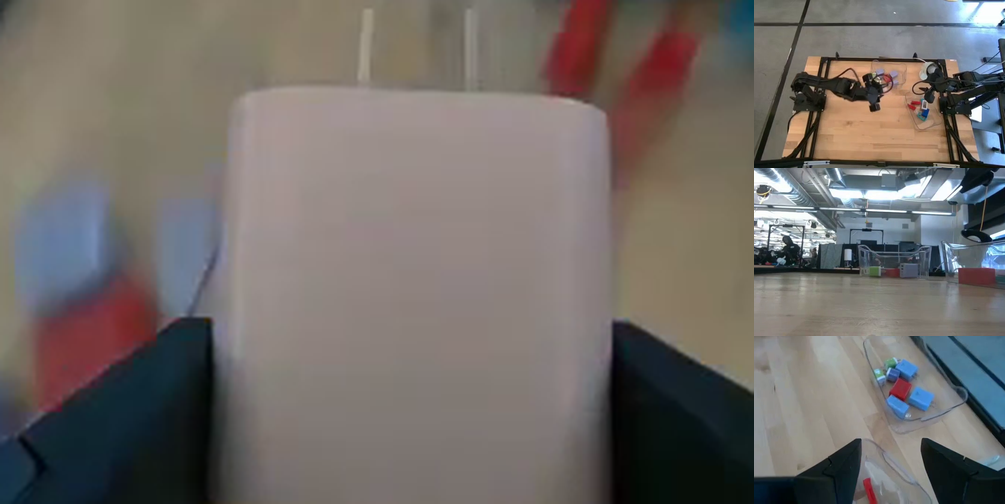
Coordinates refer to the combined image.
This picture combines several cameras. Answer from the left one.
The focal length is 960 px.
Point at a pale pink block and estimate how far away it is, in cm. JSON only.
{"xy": [406, 295], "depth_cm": 9.9}
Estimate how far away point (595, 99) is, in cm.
45.9
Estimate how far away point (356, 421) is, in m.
0.096
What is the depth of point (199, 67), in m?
0.535
